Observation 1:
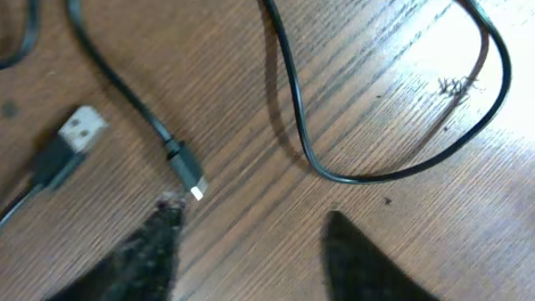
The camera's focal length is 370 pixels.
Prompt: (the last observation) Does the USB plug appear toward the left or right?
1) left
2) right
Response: 1

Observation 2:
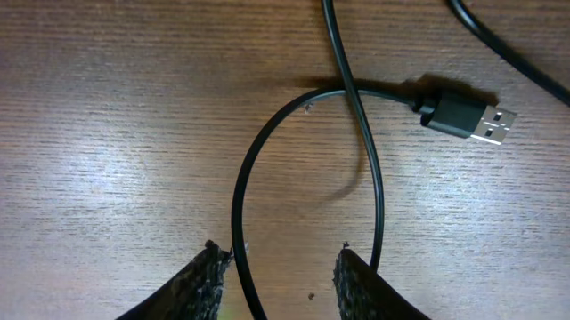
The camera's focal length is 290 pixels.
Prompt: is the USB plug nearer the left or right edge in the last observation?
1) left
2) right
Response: 2

